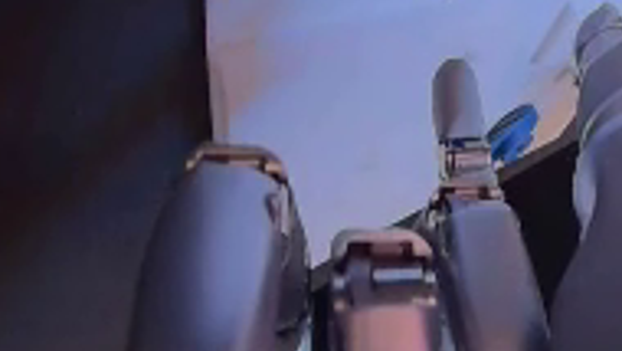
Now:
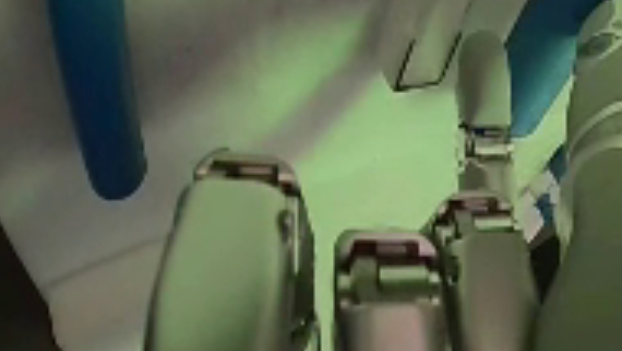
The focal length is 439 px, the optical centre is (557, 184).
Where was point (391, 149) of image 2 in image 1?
out of view
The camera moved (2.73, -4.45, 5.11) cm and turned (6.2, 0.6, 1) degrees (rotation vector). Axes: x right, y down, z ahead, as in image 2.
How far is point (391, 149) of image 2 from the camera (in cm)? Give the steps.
Same point in image 1: out of view, so can't triangulate
Estimated depth ≈ 17.2 cm
